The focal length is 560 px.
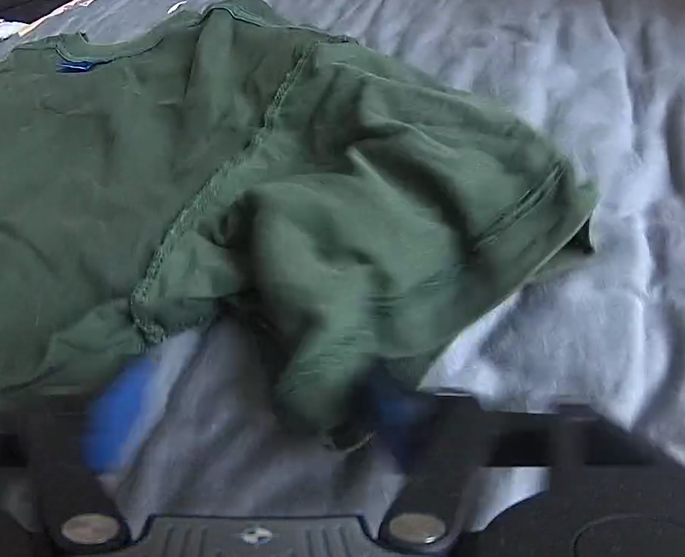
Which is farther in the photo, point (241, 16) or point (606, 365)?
point (241, 16)

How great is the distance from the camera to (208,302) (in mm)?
195

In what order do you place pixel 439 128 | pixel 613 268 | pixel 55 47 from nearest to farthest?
pixel 613 268
pixel 439 128
pixel 55 47

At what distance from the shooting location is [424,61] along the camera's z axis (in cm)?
28.5

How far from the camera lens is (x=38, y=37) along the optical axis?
573mm

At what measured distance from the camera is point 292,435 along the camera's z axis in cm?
16.1

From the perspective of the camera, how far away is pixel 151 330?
0.194 metres

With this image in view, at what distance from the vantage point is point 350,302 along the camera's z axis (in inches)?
5.59

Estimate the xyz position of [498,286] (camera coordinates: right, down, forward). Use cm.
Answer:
(4.4, 0.3, 15.1)

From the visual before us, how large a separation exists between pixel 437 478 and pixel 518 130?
0.476 ft

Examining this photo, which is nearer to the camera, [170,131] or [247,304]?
[247,304]

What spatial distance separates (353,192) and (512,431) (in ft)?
0.342

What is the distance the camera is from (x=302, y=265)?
0.498 ft

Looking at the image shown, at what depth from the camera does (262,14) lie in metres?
0.352

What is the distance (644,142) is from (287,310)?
162mm

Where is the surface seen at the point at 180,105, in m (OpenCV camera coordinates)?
(-0.094, -0.101, 0.305)

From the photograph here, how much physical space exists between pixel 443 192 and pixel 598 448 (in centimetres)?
10.2

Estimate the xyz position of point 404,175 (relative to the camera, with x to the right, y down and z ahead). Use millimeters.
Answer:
(21, -33, 179)

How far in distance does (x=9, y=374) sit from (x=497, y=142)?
0.201m

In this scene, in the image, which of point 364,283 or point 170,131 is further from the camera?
point 170,131

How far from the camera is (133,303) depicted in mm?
193

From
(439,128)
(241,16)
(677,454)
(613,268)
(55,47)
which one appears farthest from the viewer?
(55,47)

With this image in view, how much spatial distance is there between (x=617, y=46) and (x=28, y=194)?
0.339m
